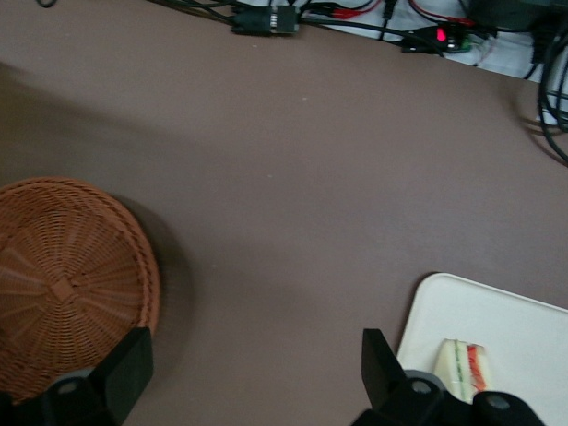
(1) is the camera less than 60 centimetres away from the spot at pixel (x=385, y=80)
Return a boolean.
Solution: true
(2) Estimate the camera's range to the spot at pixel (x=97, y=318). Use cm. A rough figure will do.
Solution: It's 47 centimetres away.
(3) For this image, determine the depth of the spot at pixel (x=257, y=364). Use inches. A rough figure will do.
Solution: Estimated at 18 inches.
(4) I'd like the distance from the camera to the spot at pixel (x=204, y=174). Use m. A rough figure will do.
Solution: It's 0.49 metres away.
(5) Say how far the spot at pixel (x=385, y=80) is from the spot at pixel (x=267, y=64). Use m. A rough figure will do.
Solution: ~0.16 metres
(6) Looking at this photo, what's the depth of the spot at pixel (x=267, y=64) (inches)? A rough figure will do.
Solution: Maybe 19 inches.
